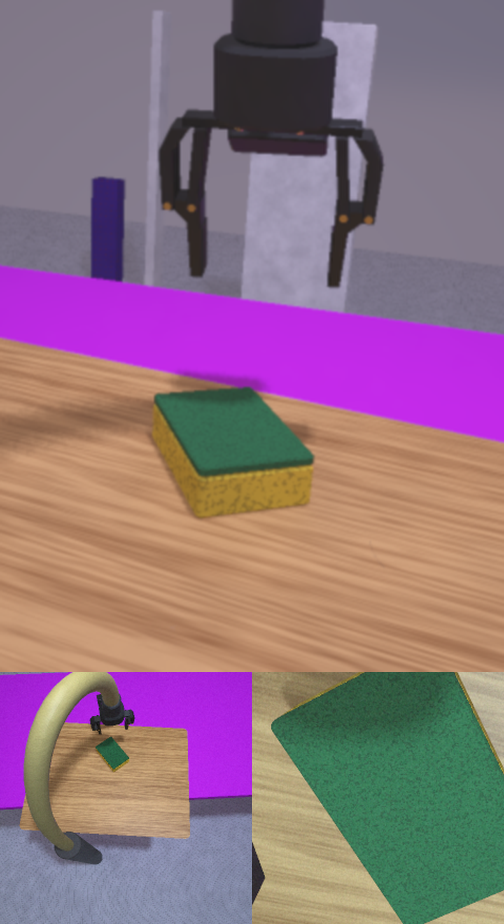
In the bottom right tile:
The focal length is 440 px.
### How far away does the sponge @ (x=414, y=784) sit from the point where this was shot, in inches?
about 7.0 inches

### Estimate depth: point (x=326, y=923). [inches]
about 10.1 inches

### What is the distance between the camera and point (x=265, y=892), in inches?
about 9.9 inches

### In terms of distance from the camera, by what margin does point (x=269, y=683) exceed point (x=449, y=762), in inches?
about 1.3 inches

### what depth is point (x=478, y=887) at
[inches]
about 7.6 inches

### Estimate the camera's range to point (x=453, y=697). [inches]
about 6.3 inches

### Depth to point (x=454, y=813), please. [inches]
about 7.1 inches

